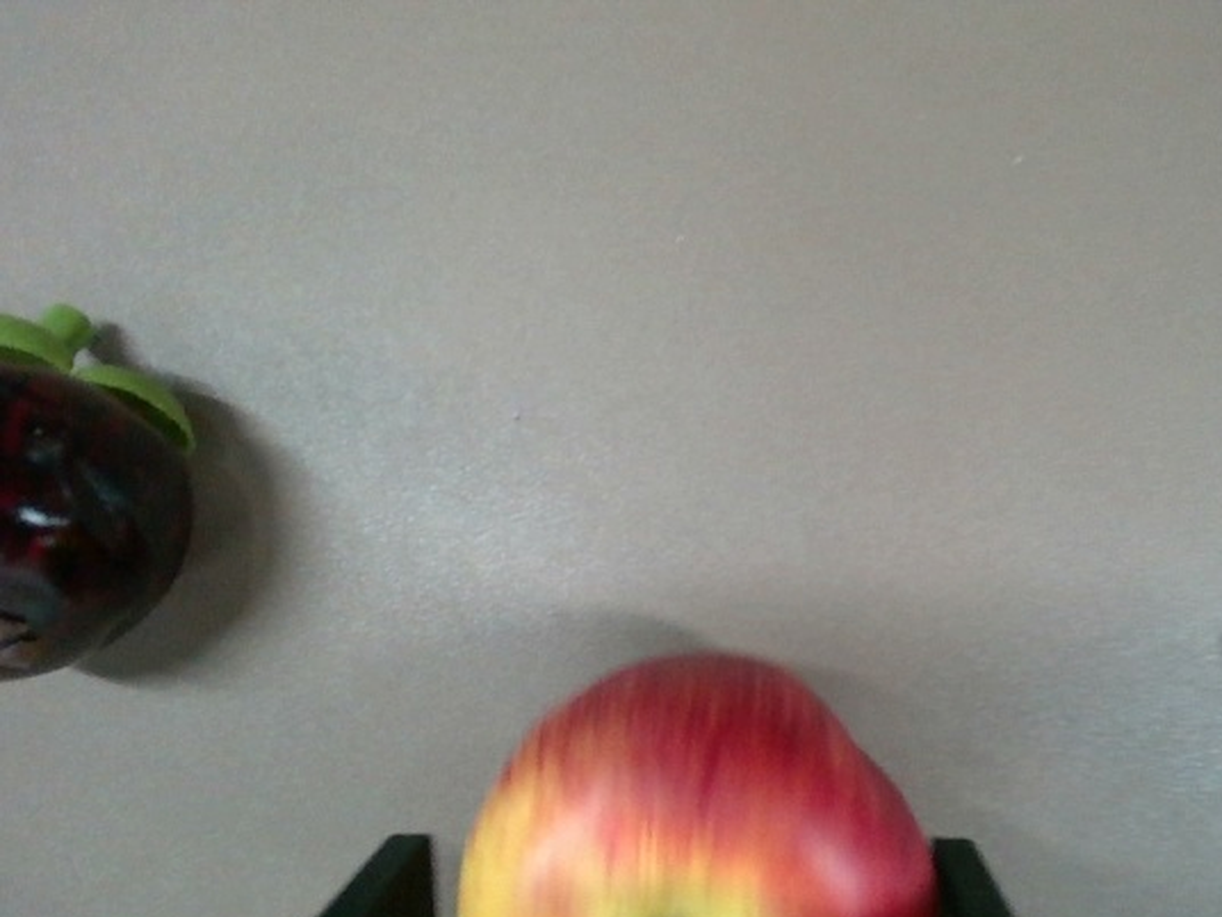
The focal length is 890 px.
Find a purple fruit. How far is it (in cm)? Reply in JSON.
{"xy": [94, 466], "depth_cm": 14.4}
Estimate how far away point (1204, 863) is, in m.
0.179
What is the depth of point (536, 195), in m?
0.186
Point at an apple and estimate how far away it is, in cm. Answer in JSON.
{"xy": [696, 902], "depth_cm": 11.0}
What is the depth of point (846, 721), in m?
0.181
